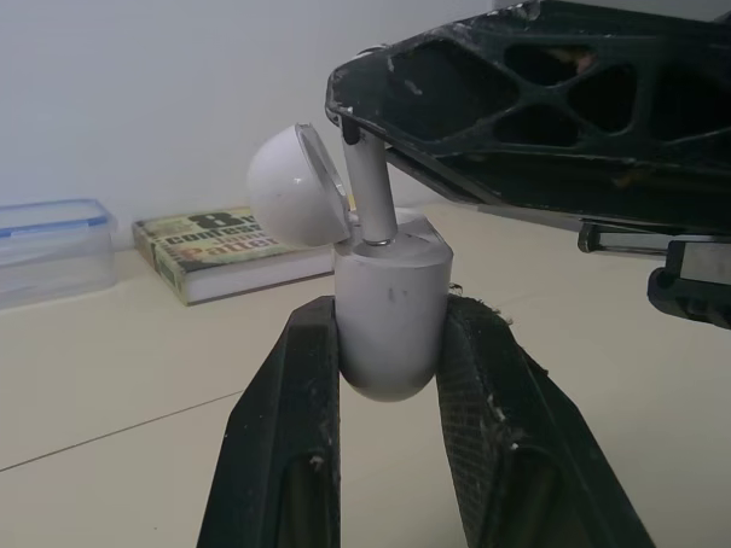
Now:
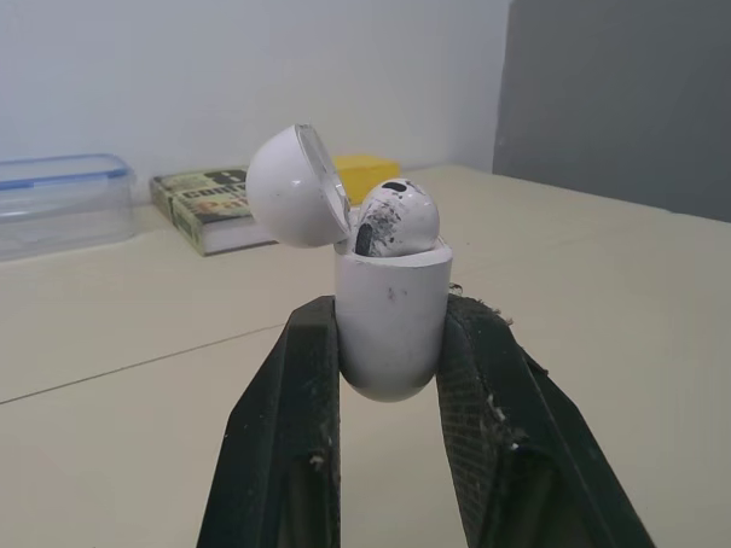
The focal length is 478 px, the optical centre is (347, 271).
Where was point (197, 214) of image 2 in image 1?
[180, 261]
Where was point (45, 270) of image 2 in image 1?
[20, 323]
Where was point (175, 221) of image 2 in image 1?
[158, 268]
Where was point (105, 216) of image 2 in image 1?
[85, 265]
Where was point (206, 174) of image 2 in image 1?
[190, 217]
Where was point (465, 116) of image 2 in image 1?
hidden
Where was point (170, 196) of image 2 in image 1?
[153, 242]
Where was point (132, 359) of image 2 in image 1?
[108, 422]
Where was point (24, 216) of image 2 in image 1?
[0, 266]
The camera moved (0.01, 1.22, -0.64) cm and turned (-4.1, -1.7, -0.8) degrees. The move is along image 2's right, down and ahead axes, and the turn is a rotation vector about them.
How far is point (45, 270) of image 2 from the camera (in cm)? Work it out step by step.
Match in image 1: (20, 323)
Lens distortion: small
Corrected for the turn = (20, 323) rotated by (4.1, 1.7, 0.8) degrees = (41, 284)
Shift in y = 284 - 270 = 14 px
Pixels from centre = 284 - 271 = 13 px
Depth = (focal length * move down - pixels from centre * move ahead) / shift = (478 * 1.22 - 13 * (-0.64)) / 14 = (583.16 - (-8.32)) / 14 = 591.48 / 14 = 42.2 cm
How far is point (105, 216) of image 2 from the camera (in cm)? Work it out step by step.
Match in image 1: (85, 265)
Lens distortion: small
Corrected for the turn = (85, 265) rotated by (4.1, 1.7, 0.8) degrees = (103, 228)
Shift in y = 228 - 216 = 12 px
Pixels from centre = 228 - 271 = -43 px
Depth = (focal length * move down - pixels from centre * move ahead) / shift = (478 * 1.22 - (-43) * (-0.64)) / 12 = (583.16 - 27.52) / 12 = 555.64 / 12 = 46.3 cm
